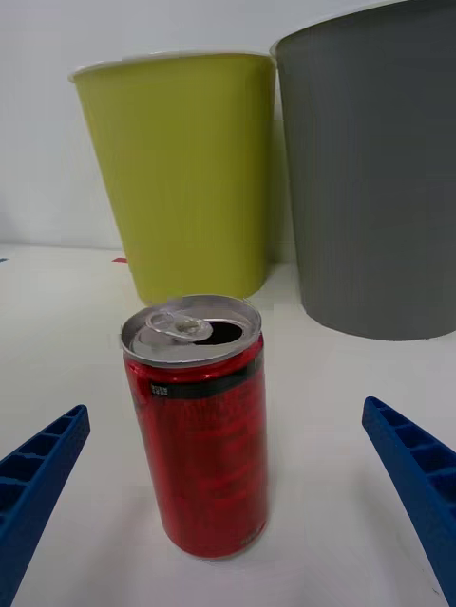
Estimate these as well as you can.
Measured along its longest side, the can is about 0.11 m.
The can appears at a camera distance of 0.13 m.
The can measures 0.05 m across.
